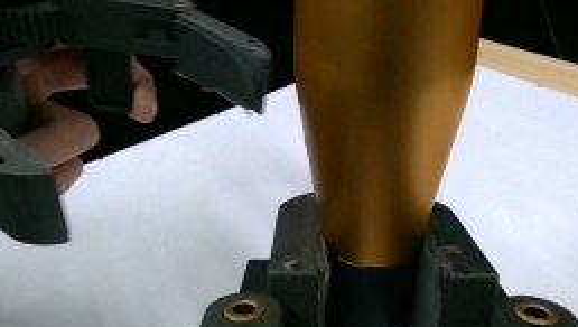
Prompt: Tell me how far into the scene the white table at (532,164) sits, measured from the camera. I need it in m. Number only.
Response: 0.344

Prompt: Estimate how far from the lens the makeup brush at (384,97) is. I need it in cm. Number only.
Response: 6.2

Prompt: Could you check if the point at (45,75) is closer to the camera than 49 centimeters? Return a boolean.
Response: True

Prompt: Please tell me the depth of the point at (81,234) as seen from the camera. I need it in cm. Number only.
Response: 39.0

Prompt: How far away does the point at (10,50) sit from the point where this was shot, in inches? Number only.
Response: 7.1

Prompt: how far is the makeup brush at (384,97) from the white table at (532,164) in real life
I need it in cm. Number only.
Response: 32.6

